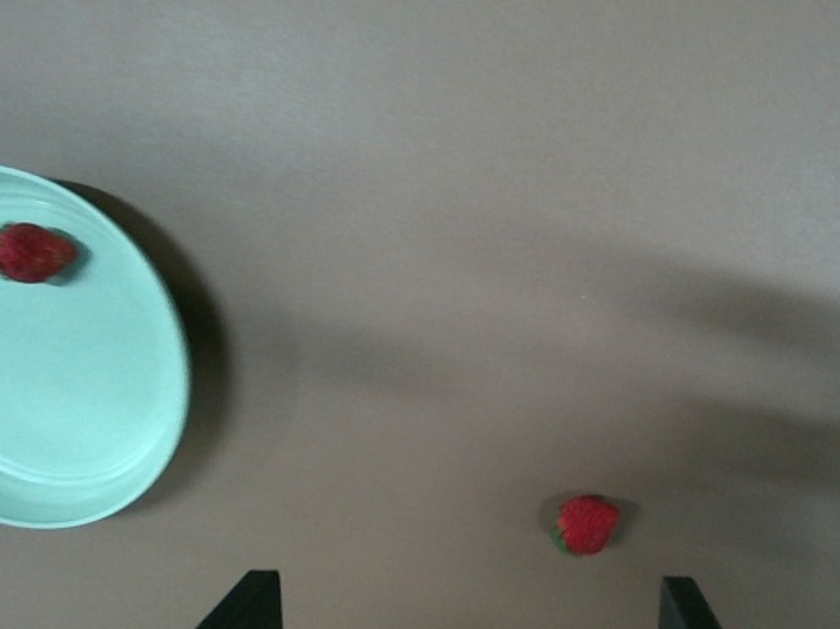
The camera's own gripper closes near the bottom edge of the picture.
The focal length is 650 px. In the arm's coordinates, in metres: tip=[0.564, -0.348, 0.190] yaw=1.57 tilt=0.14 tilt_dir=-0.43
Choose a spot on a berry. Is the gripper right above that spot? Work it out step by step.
Berry: at (586, 523)
Going straight down, the gripper lands at: (512, 408)
Error right in the picture ≈ 0.039 m
Error up in the picture ≈ -0.057 m
Picture right, in the arm's axes = (cos(yaw), sin(yaw)) = (cos(1.57), sin(1.57)) = (0.001, 1.000)
Picture up, in the arm's axes = (-sin(yaw), cos(yaw)) = (-1.000, 0.001)
Move = error right · picture right + error up · picture up = 0.039 · (0.001, 1.000) + (-0.057) · (-1.000, 0.001) = (0.057, 0.039) m
Goal = tip + move = (0.564, -0.348) + (0.057, 0.039) = (0.621, -0.309) m
Length of the move = √(0.057² + 0.039²) = 0.069 m
Lined up (within 0.02 m)? 0.069 ≥ 0.02, so no
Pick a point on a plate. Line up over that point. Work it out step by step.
Plate: at (67, 395)
Going straight down, the gripper lands at: (512, 408)
Error right in the picture ≈ -0.255 m
Error up in the picture ≈ 0.009 m
Picture right, in the arm's axes = (cos(yaw), sin(yaw)) = (cos(1.57), sin(1.57)) = (0.001, 1.000)
Picture up, in the arm's axes = (-sin(yaw), cos(yaw)) = (-1.000, 0.001)
Move = error right · picture right + error up · picture up = -0.255 · (0.001, 1.000) + 0.009 · (-1.000, 0.001) = (-0.009, -0.255) m
Goal = tip + move = (0.564, -0.348) + (-0.009, -0.255) = (0.555, -0.603) m
Length of the move = √((-0.009)² + (-0.255)²) = 0.255 m
Lined up already (within 0.02 m)? 0.255 ≥ 0.02, so no
